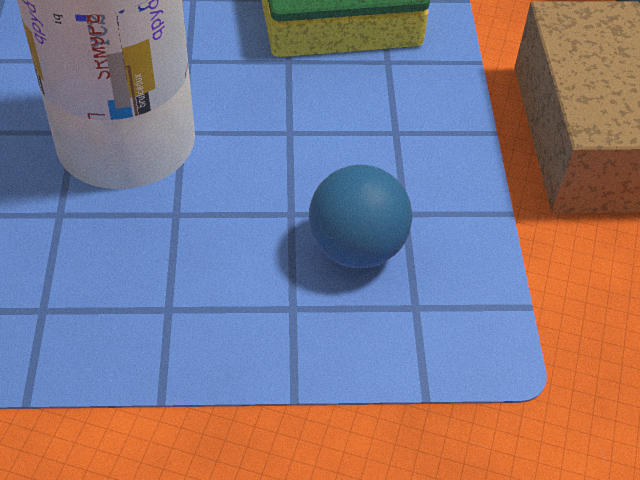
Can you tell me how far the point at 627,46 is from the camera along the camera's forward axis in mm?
410

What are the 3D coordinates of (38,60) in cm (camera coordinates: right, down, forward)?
(-10.5, -6.7, 36.0)

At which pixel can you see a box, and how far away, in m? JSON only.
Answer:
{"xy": [584, 102], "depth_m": 0.388}

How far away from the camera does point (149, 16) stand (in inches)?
13.49

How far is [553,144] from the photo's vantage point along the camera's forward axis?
1.304 feet

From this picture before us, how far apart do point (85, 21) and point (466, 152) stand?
174 millimetres

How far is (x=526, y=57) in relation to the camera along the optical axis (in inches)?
17.19

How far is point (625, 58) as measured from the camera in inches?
15.96

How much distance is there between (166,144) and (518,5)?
20.6 centimetres

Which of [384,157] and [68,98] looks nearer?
[68,98]

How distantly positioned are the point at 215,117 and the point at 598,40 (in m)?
0.17

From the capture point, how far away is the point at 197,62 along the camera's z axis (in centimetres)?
45.2

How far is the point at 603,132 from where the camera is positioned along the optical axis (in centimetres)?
37.7

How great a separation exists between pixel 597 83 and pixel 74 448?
0.25 meters

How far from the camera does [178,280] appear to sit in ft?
1.23

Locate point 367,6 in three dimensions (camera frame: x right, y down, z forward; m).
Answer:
(0.022, -0.106, 0.439)

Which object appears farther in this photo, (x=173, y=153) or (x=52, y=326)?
(x=173, y=153)

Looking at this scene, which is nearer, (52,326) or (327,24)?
(52,326)
